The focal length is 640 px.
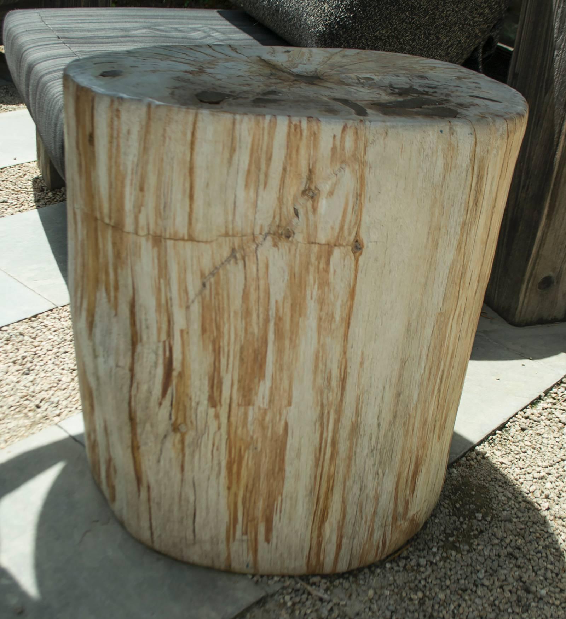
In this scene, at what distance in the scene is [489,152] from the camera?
102cm

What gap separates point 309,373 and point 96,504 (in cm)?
67

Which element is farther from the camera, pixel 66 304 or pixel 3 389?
pixel 66 304

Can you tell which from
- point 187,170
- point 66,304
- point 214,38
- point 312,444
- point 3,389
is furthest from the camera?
point 214,38

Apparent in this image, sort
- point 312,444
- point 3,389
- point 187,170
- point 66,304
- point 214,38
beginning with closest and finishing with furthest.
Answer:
point 187,170, point 312,444, point 3,389, point 66,304, point 214,38

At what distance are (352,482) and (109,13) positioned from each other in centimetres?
288

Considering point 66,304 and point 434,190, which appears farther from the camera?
point 66,304

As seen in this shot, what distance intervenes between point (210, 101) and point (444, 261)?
459 mm

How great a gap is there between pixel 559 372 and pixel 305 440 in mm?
1301

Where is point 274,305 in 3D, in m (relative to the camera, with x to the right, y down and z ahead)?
(-0.01, -0.01, 1.02)

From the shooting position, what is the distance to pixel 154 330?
107 centimetres

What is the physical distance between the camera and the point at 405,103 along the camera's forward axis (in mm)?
1070

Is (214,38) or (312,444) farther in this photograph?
(214,38)

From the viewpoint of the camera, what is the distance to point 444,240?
1.05 m

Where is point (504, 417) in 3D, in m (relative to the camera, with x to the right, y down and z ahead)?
(0.65, 0.31, 1.87)

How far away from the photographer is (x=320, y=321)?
1.04 m

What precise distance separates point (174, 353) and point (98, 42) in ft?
6.97

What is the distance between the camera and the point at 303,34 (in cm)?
250

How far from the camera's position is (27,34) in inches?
110

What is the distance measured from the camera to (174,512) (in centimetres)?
124

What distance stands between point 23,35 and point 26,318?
1394 millimetres

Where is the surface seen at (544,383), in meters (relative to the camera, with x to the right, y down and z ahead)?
(0.83, 0.24, 2.04)

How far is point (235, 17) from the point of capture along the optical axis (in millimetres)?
3330
